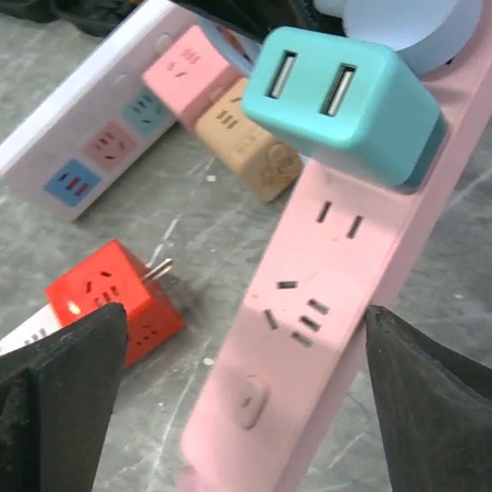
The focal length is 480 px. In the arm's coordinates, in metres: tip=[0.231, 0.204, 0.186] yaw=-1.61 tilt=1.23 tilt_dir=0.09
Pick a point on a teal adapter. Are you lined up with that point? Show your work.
Teal adapter: at (337, 96)
Going straight down, the gripper lands at: (265, 325)
Gap right in the image ~ 0.039 m
Gap up in the image ~ 0.041 m
Image right, in the arm's axes = (cos(yaw), sin(yaw)) = (cos(-1.61), sin(-1.61)) = (-0.039, -0.999)
Image up, in the arm's axes = (-sin(yaw), cos(yaw)) = (0.999, -0.039)
Move = gap right * image right + gap up * image up = 0.039 * (-0.039, -0.999) + 0.041 * (0.999, -0.039) = (0.039, -0.041) m
Goal = tip + move = (0.231, 0.204) + (0.039, -0.041) = (0.270, 0.163) m
Length of the move = sqrt(0.039**2 + (-0.041)**2) = 0.057 m
Lined up (within 0.02 m)? 0.057 >= 0.02, so no
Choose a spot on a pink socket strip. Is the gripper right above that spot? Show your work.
Pink socket strip: at (352, 231)
Going straight down, the gripper lands at: (265, 325)
Gap right in the image ~ 0.034 m
Gap up in the image ~ 0.025 m
Image right, in the arm's axes = (cos(yaw), sin(yaw)) = (cos(-1.61), sin(-1.61)) = (-0.039, -0.999)
Image up, in the arm's axes = (-sin(yaw), cos(yaw)) = (0.999, -0.039)
Move = gap right * image right + gap up * image up = 0.034 * (-0.039, -0.999) + 0.025 * (0.999, -0.039) = (0.024, -0.035) m
Goal = tip + move = (0.231, 0.204) + (0.024, -0.035) = (0.255, 0.169) m
Length of the move = sqrt(0.024**2 + (-0.035)**2) = 0.042 m
Lined up (within 0.02 m)? 0.042 >= 0.02, so no
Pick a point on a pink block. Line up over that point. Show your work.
Pink block: at (190, 75)
Going straight down, the gripper lands at: (265, 325)
Gap right in the image ~ -0.086 m
Gap up in the image ~ 0.197 m
Image right, in the arm's axes = (cos(yaw), sin(yaw)) = (cos(-1.61), sin(-1.61)) = (-0.039, -0.999)
Image up, in the arm's axes = (-sin(yaw), cos(yaw)) = (0.999, -0.039)
Move = gap right * image right + gap up * image up = -0.086 * (-0.039, -0.999) + 0.197 * (0.999, -0.039) = (0.200, 0.078) m
Goal = tip + move = (0.231, 0.204) + (0.200, 0.078) = (0.431, 0.282) m
Length of the move = sqrt(0.200**2 + 0.078**2) = 0.215 m
Lined up to begin with (within 0.02 m)? 0.215 >= 0.02, so no
